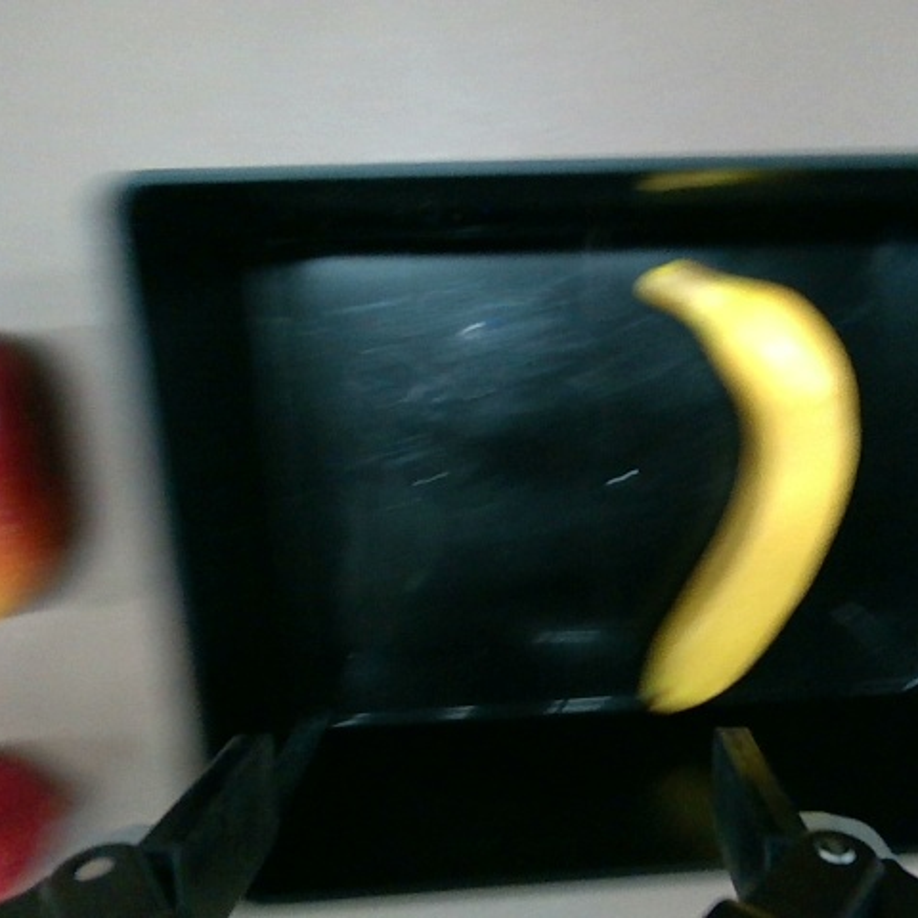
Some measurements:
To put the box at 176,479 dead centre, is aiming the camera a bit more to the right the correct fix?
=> no
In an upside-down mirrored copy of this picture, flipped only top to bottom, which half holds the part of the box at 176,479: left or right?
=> left
